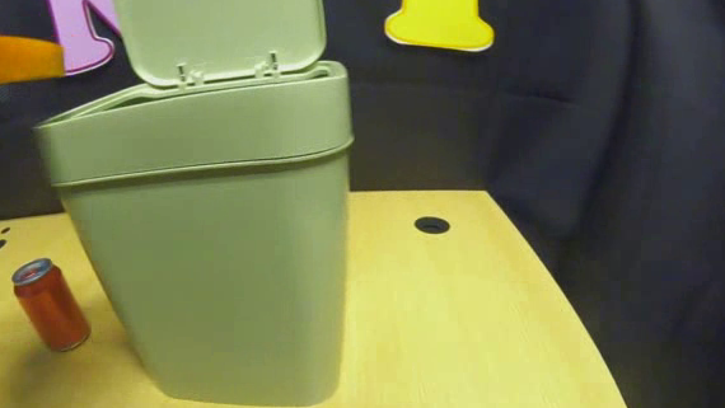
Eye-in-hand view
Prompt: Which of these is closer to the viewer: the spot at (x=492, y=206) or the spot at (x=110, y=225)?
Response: The spot at (x=110, y=225) is nearer the lens.

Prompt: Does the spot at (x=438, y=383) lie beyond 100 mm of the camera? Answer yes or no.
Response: yes

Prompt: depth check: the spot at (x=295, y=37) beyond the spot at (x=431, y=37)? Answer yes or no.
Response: no

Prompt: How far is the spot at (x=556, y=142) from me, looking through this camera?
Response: I'd say 651 mm.

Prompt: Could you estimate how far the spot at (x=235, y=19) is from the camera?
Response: It's 339 mm away.

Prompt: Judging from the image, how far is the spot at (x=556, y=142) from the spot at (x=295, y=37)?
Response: Around 494 mm.

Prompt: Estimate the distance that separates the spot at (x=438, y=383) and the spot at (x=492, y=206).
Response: It's about 412 mm.

